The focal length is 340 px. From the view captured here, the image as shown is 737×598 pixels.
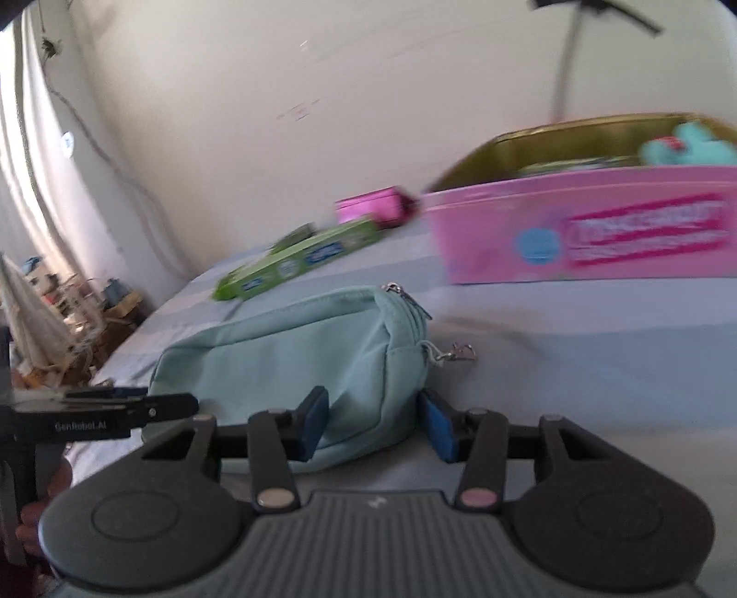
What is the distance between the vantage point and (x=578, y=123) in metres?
0.329

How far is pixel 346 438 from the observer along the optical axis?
128 mm

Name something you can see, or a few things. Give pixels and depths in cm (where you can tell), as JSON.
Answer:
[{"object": "pouch", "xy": [286, 350], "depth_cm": 17.4}, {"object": "cluttered floor", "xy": [69, 322]}, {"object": "pink box", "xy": [599, 230], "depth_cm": 15.9}]

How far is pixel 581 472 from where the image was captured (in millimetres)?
57

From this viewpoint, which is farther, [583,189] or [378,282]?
[378,282]

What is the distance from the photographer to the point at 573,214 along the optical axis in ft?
0.536

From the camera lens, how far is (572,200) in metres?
0.159

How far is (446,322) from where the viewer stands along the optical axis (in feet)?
0.726

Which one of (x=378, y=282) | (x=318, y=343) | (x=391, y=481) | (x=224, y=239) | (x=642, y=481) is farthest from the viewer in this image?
(x=224, y=239)

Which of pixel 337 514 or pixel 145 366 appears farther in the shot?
pixel 145 366

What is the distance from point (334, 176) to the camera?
0.541m

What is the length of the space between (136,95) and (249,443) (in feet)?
2.958

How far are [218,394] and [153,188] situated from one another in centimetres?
79.7

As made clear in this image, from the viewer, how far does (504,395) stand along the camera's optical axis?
0.508 feet

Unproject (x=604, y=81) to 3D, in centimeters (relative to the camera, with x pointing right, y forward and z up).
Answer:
(30.1, 29.3, 31.7)

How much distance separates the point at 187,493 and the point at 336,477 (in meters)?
0.110

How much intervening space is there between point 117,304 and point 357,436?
84.6 cm

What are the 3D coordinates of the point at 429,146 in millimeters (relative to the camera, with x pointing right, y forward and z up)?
(78, 456, 257)
